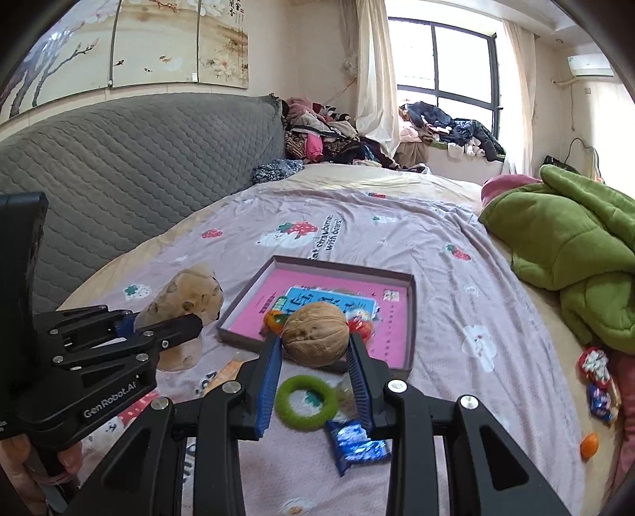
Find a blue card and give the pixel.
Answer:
(336,300)

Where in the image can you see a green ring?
(304, 401)

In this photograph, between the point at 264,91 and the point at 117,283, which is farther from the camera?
the point at 264,91

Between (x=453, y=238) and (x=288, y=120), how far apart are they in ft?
5.707

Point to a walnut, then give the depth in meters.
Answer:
[316, 333], 0.108 meters

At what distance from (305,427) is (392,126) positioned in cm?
258.9

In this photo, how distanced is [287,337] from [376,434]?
0.204 feet

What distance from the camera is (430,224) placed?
687 millimetres

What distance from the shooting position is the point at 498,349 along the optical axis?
309 mm

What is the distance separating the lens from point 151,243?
0.681 meters

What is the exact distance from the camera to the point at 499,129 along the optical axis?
2125 millimetres

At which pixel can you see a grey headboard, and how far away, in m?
(118, 167), 0.563 m

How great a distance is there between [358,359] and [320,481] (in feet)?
0.656

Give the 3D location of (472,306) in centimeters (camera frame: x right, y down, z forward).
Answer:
(30.4, 5.6, 40.1)

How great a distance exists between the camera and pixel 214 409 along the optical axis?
65mm

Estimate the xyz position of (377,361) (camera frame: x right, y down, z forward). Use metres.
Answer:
(0.026, 0.035, 0.095)

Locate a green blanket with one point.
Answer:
(564, 246)

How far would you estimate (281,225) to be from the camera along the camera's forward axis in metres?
0.711

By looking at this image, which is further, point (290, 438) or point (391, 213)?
point (391, 213)

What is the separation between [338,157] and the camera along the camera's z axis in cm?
177.0

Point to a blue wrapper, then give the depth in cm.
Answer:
[357,440], 21.4 cm

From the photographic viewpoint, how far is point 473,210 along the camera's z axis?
83.2 cm

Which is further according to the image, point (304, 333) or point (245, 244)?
point (245, 244)
